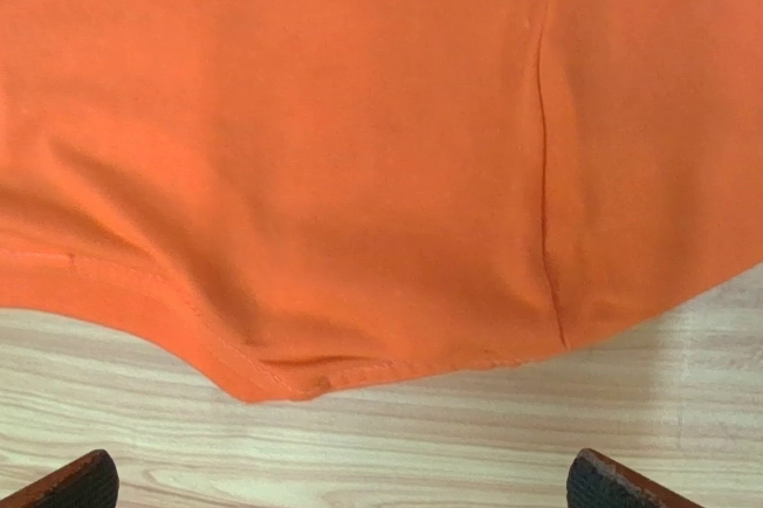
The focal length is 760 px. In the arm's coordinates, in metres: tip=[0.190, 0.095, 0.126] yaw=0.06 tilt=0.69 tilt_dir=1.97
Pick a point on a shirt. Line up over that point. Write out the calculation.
Shirt: pixel (403, 139)
Spot straight below the gripper: (441, 339)
Offset right in the image ≈ -0.013 m
Offset up in the image ≈ 0.066 m
Image right, in the arm's axes = (cos(yaw), sin(yaw)) = (cos(0.06), sin(0.06)) = (0.998, 0.060)
Image up, in the arm's axes = (-sin(yaw), cos(yaw)) = (-0.060, 0.998)
Move = offset right · image right + offset up · image up = -0.013 · (0.998, 0.060) + 0.066 · (-0.060, 0.998) = (-0.017, 0.065) m
Target = tip + move = (0.190, 0.095) + (-0.017, 0.065) = (0.173, 0.160) m
Length of the move = √((-0.017)² + 0.065²) = 0.067 m
Already lined up (within 0.02 m)? 0.067 ≥ 0.02, so no
